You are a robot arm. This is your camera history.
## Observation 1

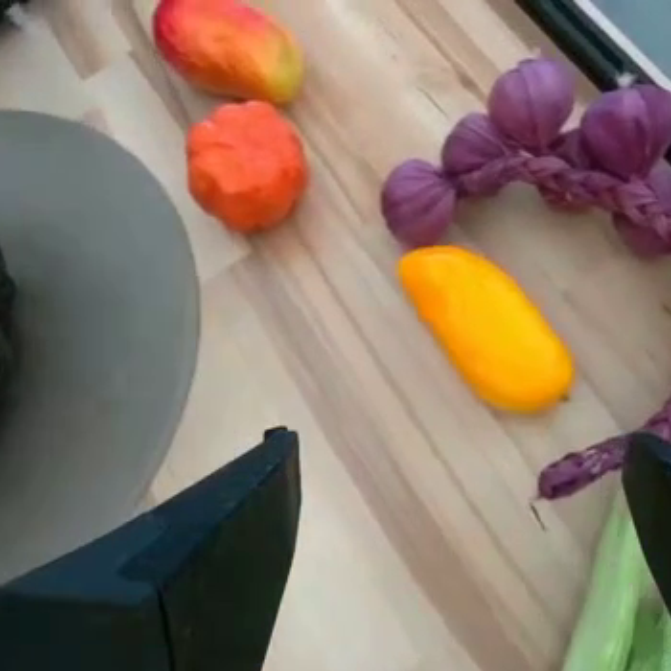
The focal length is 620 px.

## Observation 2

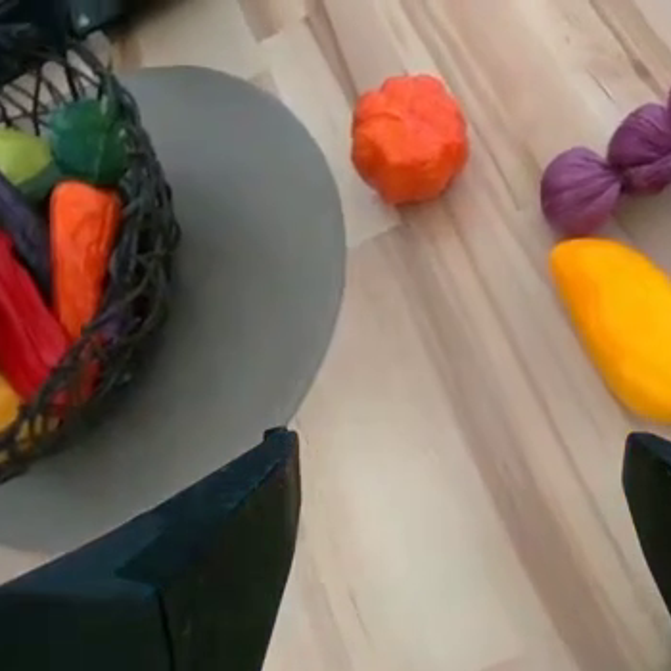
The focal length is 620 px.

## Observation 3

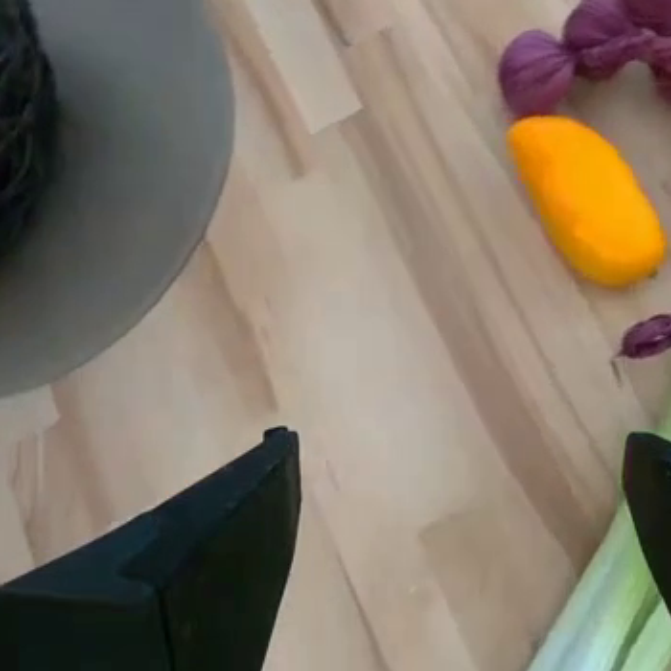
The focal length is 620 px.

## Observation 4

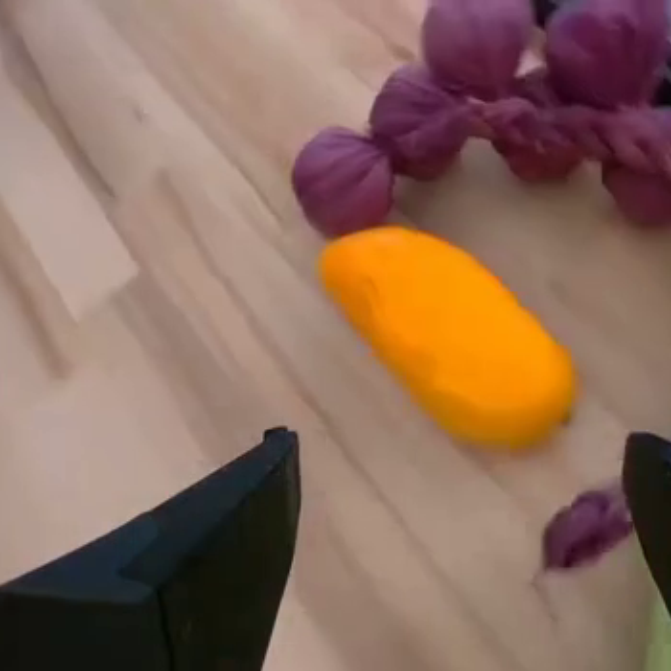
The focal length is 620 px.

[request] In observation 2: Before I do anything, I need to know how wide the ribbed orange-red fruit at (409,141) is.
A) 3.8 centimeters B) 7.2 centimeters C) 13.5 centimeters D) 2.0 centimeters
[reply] B
